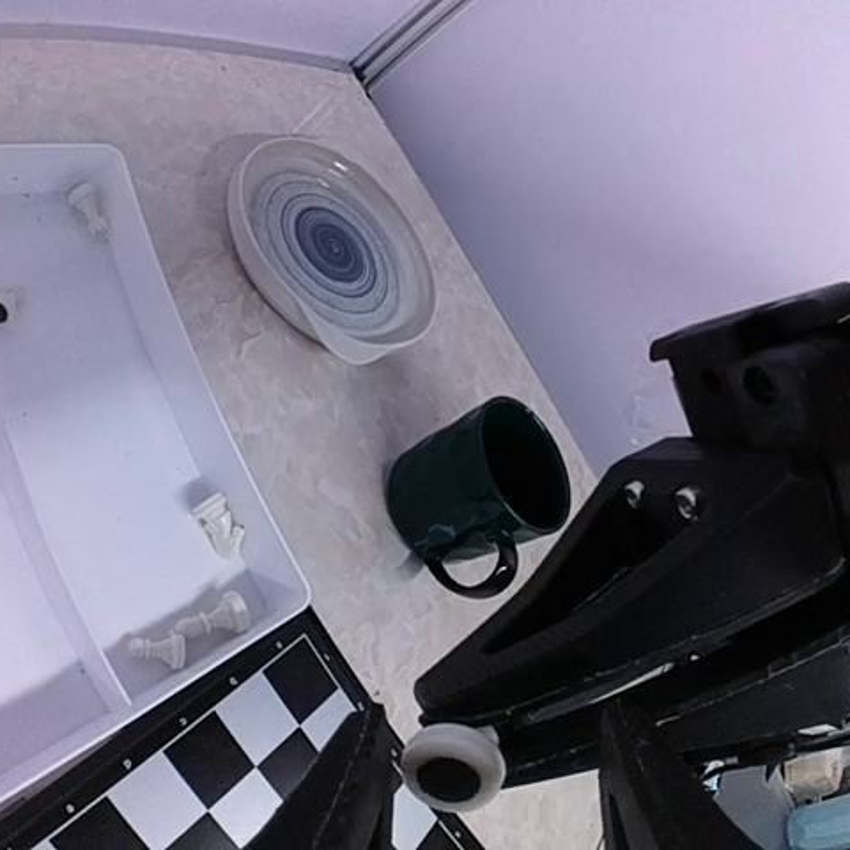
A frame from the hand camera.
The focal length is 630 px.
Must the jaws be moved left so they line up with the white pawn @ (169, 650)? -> yes
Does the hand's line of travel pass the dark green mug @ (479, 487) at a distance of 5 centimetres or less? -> no
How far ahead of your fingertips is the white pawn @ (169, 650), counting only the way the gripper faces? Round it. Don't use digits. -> eleven centimetres
